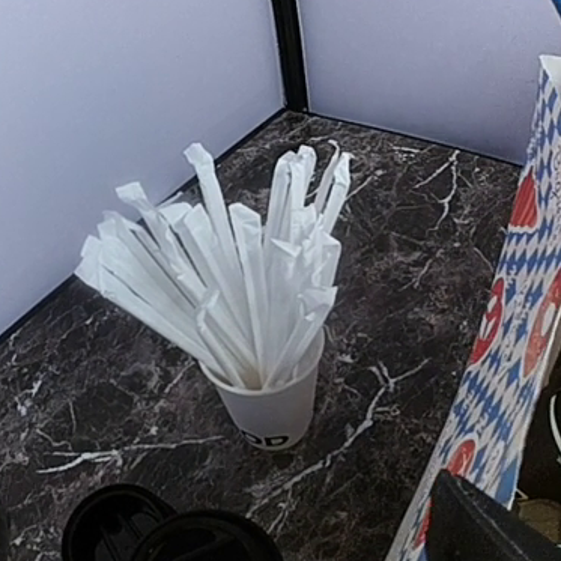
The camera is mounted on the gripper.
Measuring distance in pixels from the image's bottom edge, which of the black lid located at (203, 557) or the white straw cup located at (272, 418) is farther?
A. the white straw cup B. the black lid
A

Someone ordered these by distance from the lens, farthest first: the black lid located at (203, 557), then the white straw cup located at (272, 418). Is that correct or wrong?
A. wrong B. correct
A

